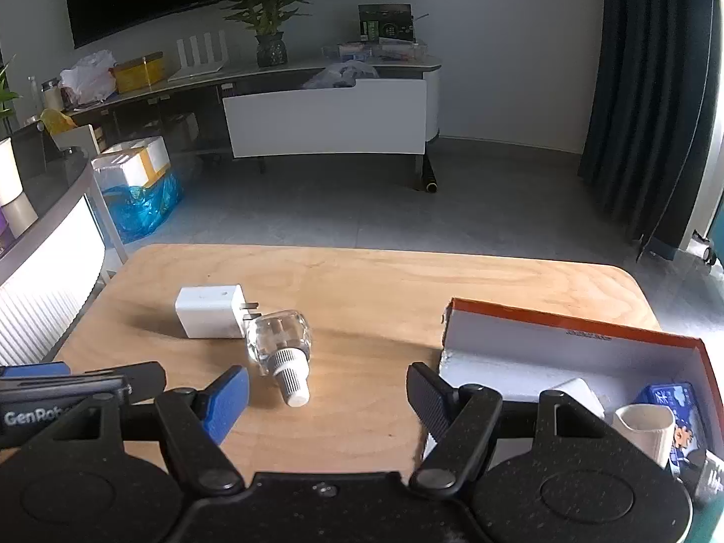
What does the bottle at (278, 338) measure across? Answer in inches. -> 1.4 inches wide.
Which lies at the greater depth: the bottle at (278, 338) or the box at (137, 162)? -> The box is deeper.
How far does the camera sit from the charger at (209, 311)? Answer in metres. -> Roughly 0.255 metres from the viewpoint.
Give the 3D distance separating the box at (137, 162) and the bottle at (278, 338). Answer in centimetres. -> I get 99.9 centimetres.
